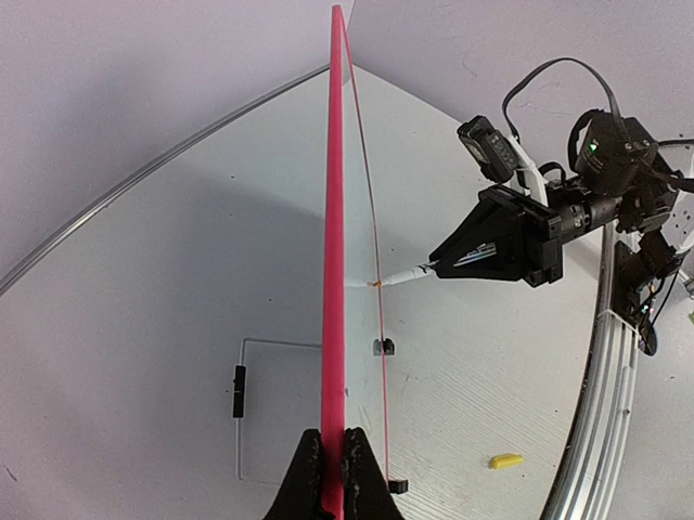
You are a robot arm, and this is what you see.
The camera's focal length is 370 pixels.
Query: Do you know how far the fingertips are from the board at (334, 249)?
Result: It measures 5.5 cm.
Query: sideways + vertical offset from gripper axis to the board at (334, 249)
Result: Shift 0.1 cm left and 4.1 cm up.
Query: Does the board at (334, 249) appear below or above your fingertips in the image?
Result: The board at (334, 249) appears above the fingertips in the image.
